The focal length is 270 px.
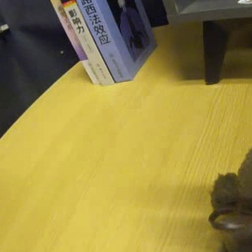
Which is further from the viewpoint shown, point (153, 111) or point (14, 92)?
point (14, 92)

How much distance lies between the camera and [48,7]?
0.829 meters

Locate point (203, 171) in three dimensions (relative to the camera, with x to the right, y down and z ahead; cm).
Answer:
(7.6, 5.3, 25.4)

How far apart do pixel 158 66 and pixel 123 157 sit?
23.7 cm

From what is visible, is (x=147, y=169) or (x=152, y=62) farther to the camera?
(x=152, y=62)

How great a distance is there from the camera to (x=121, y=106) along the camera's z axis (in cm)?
42.0

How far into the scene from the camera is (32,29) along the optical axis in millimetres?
887

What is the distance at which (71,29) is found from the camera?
0.438 m

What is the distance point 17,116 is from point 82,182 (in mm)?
771

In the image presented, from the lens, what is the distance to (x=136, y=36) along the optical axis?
486 mm

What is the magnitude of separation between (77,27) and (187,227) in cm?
39.2

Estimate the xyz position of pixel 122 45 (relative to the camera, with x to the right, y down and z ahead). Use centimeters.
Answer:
(-1.4, -16.0, 45.4)

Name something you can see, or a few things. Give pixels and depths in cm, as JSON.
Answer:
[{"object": "light wooden table", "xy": [76, 174], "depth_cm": 34.2}]

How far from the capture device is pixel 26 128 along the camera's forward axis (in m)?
0.527

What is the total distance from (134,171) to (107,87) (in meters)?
0.246

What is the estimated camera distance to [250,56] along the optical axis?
0.389 m

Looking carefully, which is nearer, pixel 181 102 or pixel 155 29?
pixel 181 102

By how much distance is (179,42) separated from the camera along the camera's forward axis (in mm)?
539
